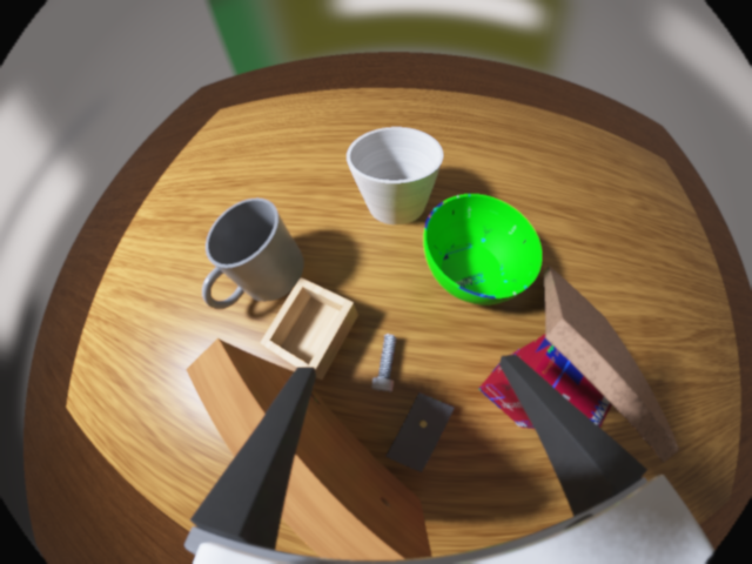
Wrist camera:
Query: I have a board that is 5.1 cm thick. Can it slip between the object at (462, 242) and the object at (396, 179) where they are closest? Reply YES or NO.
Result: NO
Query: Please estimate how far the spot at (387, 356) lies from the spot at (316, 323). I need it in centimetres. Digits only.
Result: 7.9
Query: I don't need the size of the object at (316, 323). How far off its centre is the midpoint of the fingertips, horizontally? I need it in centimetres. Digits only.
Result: 10.5
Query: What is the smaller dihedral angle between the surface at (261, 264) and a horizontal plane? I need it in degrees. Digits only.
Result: 90
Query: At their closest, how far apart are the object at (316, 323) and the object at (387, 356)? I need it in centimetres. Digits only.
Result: 3.5
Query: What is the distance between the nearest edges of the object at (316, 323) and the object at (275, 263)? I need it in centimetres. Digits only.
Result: 2.1
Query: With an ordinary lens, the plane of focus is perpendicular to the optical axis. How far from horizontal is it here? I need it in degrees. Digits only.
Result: 27
